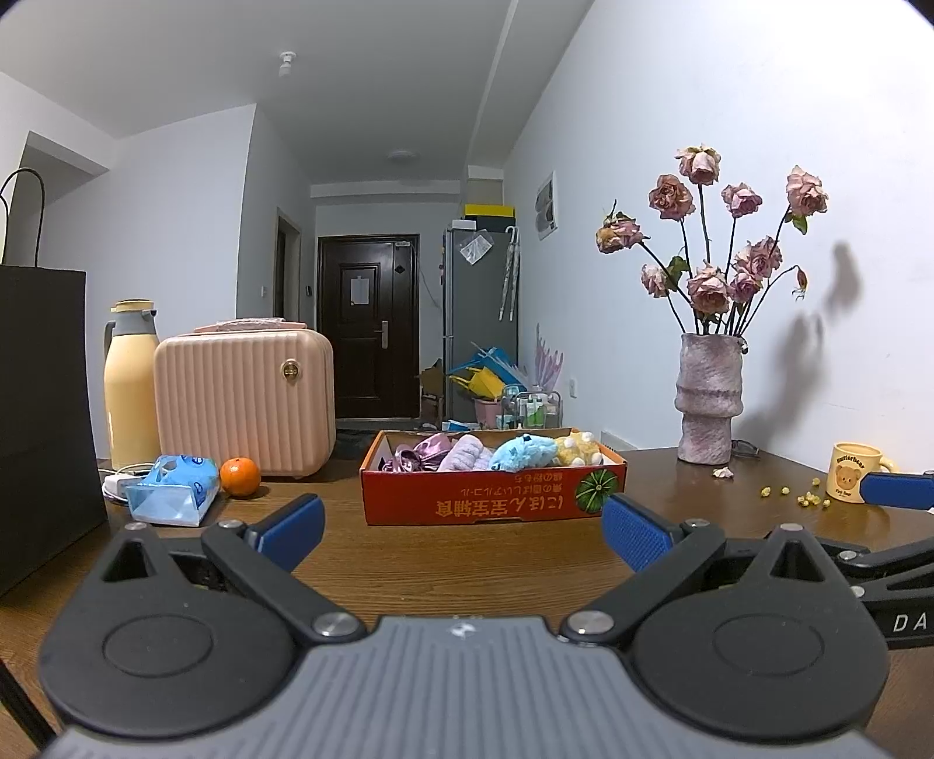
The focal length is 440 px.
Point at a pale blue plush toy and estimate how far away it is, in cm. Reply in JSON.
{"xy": [526, 452], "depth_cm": 49.5}
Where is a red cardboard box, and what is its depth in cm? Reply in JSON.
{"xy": [556, 491], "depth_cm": 51.4}
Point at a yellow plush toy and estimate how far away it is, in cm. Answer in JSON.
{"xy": [578, 449], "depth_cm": 56.7}
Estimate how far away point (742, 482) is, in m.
0.603
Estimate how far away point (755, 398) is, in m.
0.830
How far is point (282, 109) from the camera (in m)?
2.576
